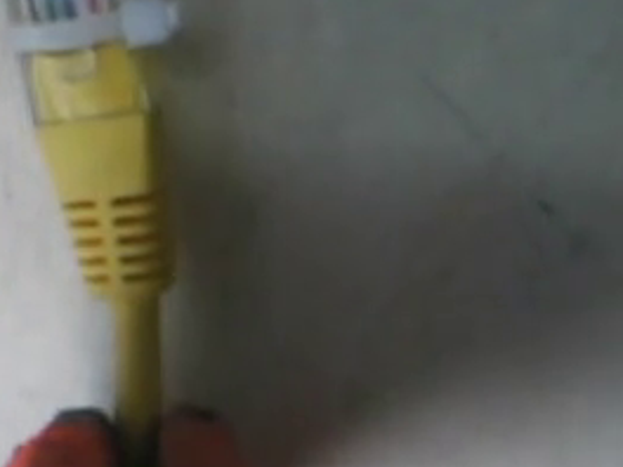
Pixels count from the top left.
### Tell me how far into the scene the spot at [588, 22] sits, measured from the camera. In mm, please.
106 mm.

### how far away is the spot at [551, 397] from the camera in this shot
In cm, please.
11.5 cm.

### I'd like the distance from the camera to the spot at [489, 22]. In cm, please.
10.8 cm.

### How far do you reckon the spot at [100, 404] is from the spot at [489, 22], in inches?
2.2 in.

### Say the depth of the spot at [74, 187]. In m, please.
0.100 m.

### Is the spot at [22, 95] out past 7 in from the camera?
No.

